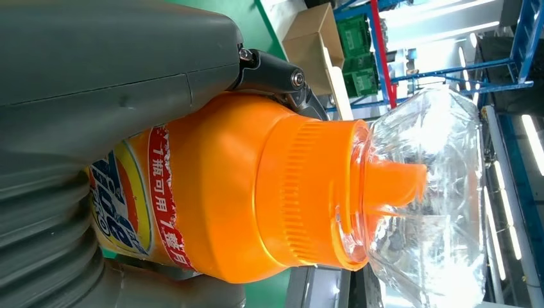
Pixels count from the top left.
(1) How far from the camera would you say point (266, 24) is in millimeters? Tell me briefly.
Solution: Estimated at 610 mm.
